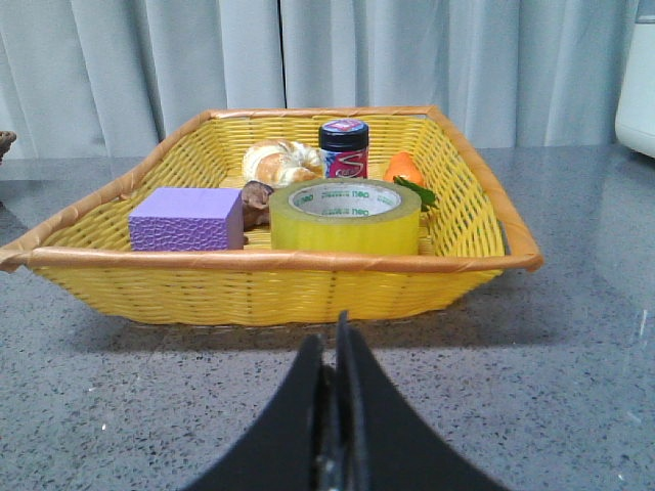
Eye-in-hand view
Query: Pixel (x=118, y=283) or pixel (x=605, y=285): which one is nearer the camera?
Result: pixel (x=118, y=283)
Query: How far away from the viewer does pixel (x=311, y=286) sit? I need it in cm.
Result: 28.0
Query: please estimate depth for pixel (x=361, y=411)
I need it in cm.
Result: 8.0
Query: how far is pixel (x=212, y=247) from pixel (x=218, y=384) in real life
I need it in cm.
Result: 8.9
Query: Need depth of pixel (x=555, y=88) from the camera. I need it in cm.
Result: 71.5
